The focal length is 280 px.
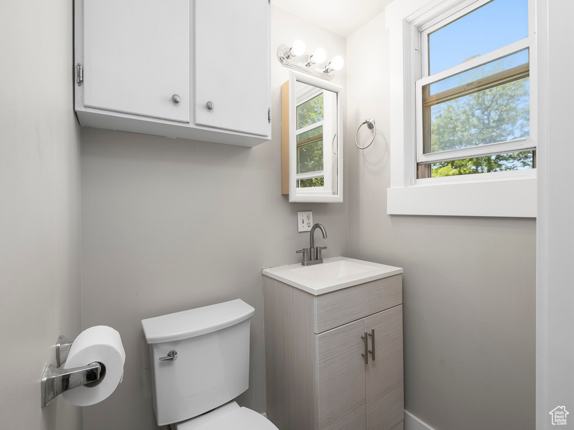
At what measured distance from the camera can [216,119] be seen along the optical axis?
113cm

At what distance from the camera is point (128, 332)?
3.89ft

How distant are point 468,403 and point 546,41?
1534mm

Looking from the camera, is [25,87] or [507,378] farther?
[507,378]

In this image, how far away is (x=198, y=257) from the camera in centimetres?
134

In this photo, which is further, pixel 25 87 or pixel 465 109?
pixel 465 109

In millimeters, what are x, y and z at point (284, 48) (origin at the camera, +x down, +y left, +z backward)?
(-943, 14, -1583)

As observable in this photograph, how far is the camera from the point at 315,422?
115cm

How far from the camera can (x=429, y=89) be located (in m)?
1.48

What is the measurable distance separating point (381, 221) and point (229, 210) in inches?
35.1

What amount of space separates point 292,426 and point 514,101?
5.73ft

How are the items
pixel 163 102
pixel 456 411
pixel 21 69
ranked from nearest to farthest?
pixel 21 69, pixel 163 102, pixel 456 411

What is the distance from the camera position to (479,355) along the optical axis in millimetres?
1261

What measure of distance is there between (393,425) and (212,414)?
0.94 meters

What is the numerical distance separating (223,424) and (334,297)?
64 cm

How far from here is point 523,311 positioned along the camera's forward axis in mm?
1132

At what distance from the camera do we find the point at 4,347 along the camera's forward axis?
0.28 metres

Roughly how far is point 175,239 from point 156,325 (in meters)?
0.37

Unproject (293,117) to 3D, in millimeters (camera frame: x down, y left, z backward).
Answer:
(-528, -35, -1520)

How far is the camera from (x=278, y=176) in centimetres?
160

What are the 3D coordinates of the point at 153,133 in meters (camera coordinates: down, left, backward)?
(-0.35, 0.57, -1.20)

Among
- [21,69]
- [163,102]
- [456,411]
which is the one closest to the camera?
[21,69]

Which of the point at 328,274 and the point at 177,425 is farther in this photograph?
the point at 328,274
